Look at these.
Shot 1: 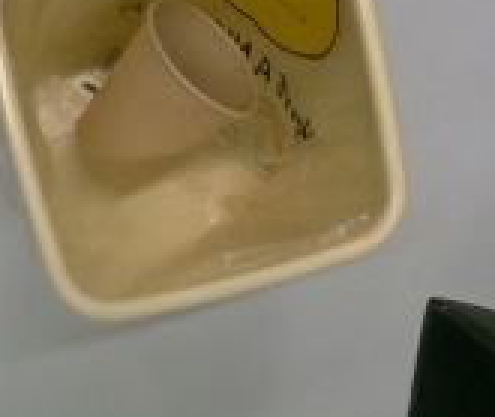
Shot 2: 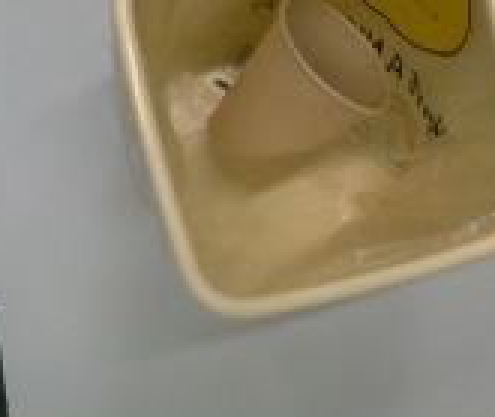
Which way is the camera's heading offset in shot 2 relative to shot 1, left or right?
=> Left.
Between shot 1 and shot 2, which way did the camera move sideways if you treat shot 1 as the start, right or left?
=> Left.
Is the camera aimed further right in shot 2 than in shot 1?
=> No.
